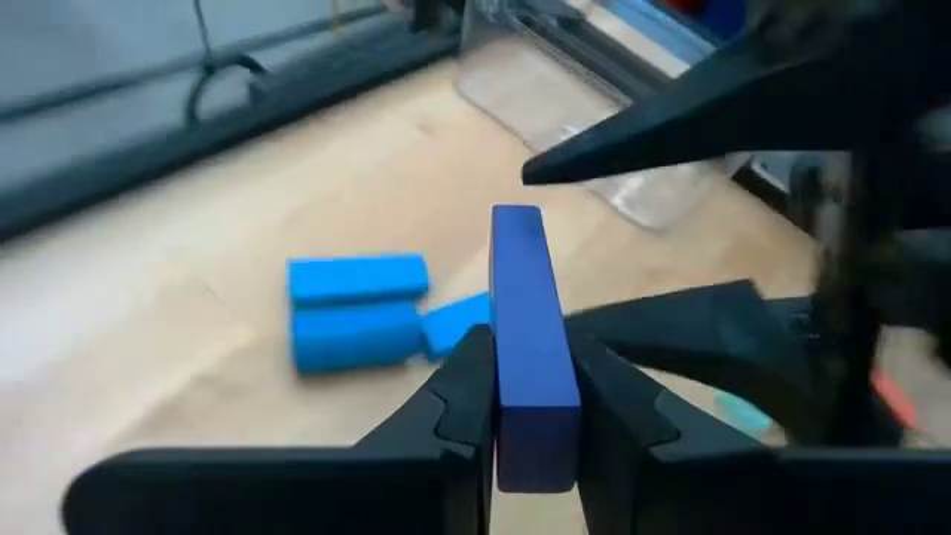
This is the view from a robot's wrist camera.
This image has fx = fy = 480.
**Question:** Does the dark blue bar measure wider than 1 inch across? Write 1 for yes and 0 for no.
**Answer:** 0

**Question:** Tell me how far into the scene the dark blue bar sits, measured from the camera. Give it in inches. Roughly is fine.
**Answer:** roughly 3 inches

